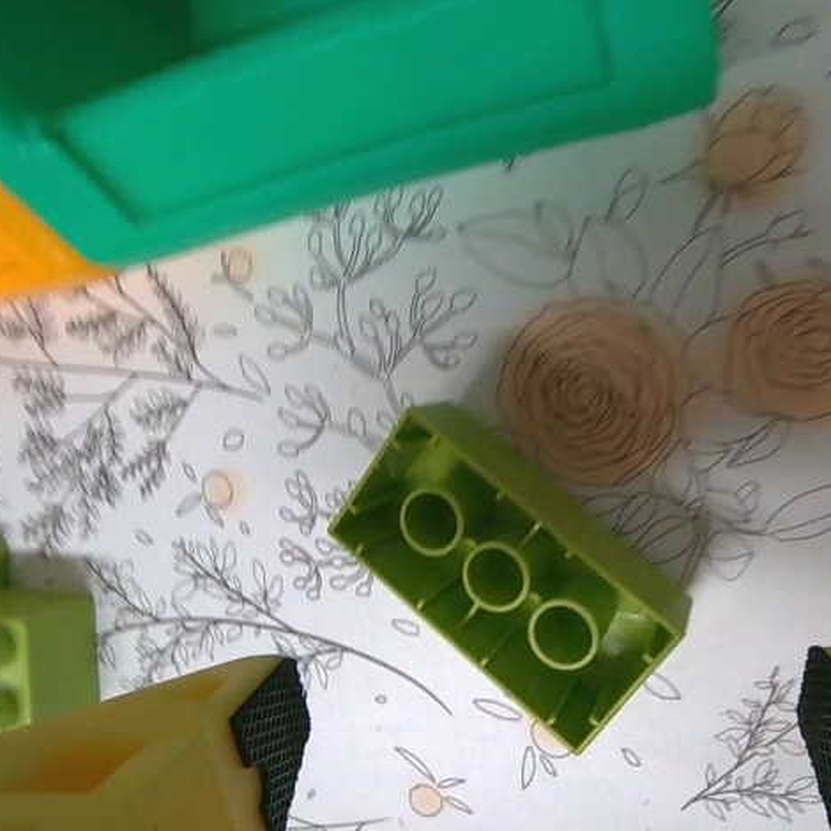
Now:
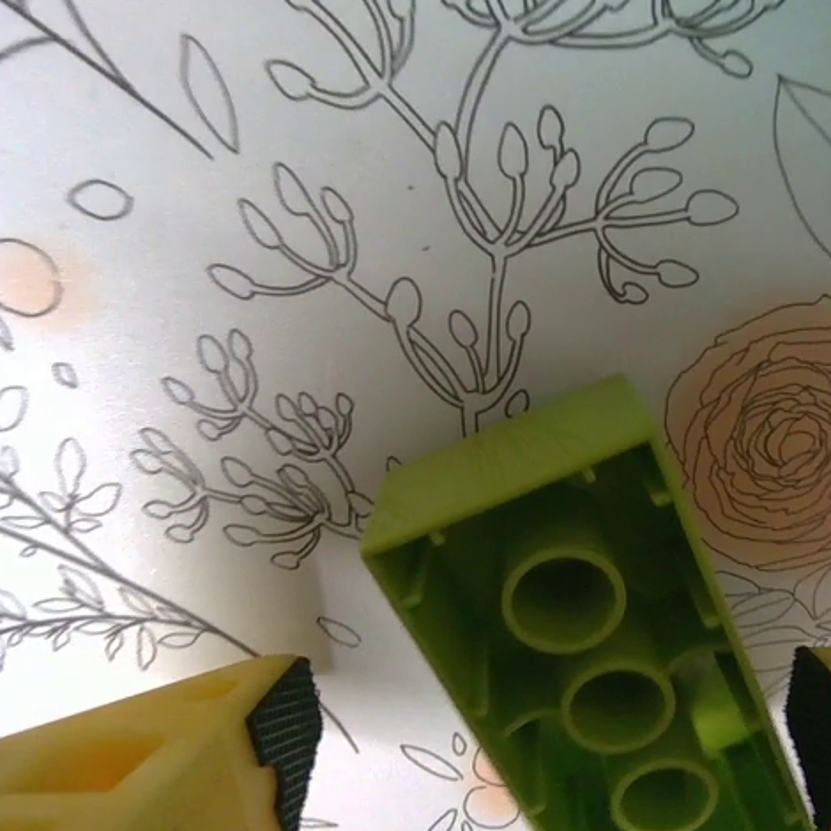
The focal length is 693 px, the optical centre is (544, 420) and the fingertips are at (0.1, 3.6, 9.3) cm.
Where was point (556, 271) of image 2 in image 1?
[411, 370]
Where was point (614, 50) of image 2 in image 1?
[386, 262]
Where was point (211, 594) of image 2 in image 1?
[336, 626]
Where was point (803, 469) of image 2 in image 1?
[600, 407]
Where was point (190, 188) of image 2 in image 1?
[260, 416]
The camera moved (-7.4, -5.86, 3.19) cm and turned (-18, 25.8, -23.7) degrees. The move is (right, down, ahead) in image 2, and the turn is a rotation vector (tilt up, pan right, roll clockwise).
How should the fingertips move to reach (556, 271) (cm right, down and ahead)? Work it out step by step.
Same point in image 1: (411, 370)
Lens distortion: small
With the camera's turn undone = (411, 370) rotated by (18, -25.8, 23.7) degrees = (102, -45)
Parallax in x = 102 − 556 = -454 px
Pixels from centre = 102 − 544 = -442 px
Depth = (focal length × move right − pixels from centre × move ahead) / parallax = (693 × (-7.4) − (-442) × 3.19) / (-454) = (-5128.2 − (-1409.98)) / (-454) = -3718.22 / (-454) = 8.2 cm
Right of the camera = (x − centre x) × depth / focal length = (556 − 544) × 8.2 / 693 = 0.1 cm
Down from the camera = (y − centre y) × depth / focal length = (271 − 420) × 8.2 / 693 = -1.8 cm
Offset = (right, down, depth) − fingertips = (0.1, -1.8, 8.2) − (0.1, 3.6, 9.3) = (0.0, -5.4, -1.1) cm
Is that point where the fingertips would close? no
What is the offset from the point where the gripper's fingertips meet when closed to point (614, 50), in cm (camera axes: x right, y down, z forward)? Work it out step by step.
Same point in image 1: (386, 262)
Lens distortion: small
With the camera's turn undone = (386, 262) rotated by (18, -25.8, 23.7) degrees = (111, -223)
Parallax in x = 111 − 614 = -503 px
Pixels from centre = 111 − 544 = -433 px
Depth = (focal length × move right − pixels from centre × move ahead) / parallax = (693 × (-7.4) − (-433) × 3.19) / (-503) = (-5128.2 − (-1381.27)) / (-503) = -3746.93 / (-503) = 7.4 cm
Right of the camera = (x − centre x) × depth / focal length = (614 − 544) × 7.4 / 693 = 0.7 cm
Down from the camera = (y − centre y) × depth / focal length = (50 − 420) × 7.4 / 693 = -4.0 cm
Offset = (right, down, depth) − fingertips = (0.7, -4.0, 7.4) − (0.1, 3.6, 9.3) = (0.6, -7.6, -1.9) cm
Is that point where the fingertips would close? no
